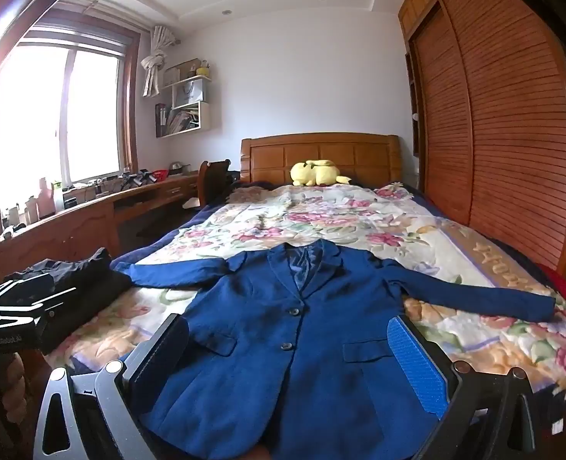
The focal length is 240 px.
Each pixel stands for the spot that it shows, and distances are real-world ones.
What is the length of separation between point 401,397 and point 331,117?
208.1cm

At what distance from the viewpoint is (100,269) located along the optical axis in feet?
1.609

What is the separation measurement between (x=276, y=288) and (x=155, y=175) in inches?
67.97

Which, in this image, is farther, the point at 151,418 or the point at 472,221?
the point at 472,221

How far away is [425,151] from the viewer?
1.440m

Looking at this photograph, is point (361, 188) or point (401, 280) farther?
point (361, 188)

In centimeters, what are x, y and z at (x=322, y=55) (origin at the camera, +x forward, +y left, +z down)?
(171.7, -33.4, -160.0)

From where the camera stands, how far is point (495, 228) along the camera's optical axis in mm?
690

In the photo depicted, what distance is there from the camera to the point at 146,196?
1.529 metres

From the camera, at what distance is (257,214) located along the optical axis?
1.318 metres

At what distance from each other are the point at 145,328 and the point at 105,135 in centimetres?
191.6

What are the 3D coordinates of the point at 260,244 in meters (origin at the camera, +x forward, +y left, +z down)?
(0.862, 0.082, 0.051)

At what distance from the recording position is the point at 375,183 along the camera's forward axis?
6.115ft

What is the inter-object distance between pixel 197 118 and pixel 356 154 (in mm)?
1474

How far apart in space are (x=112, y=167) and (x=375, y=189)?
2.175 metres

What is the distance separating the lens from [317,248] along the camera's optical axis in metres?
0.729

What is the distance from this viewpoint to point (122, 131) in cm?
161.7

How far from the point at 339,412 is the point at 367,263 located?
1.465ft

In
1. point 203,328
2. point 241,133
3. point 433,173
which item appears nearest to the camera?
point 203,328

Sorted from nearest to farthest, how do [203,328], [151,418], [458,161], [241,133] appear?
[151,418] < [203,328] < [458,161] < [241,133]

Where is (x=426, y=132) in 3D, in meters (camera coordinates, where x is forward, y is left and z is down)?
(1.380, -1.016, -0.722)

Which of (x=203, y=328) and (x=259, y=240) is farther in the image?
(x=259, y=240)

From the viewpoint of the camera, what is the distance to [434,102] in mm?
1158
